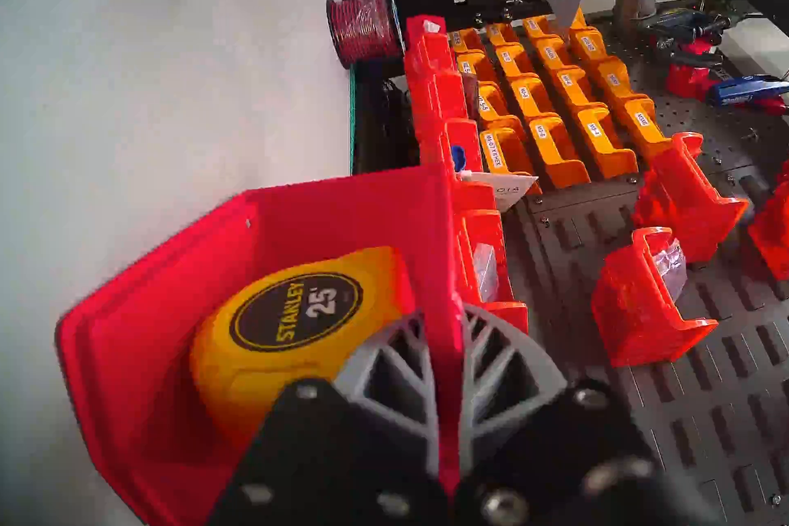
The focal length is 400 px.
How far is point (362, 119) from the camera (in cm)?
54.4
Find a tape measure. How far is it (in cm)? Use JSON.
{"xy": [292, 325], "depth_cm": 12.0}
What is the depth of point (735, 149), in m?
0.606
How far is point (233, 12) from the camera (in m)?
0.232
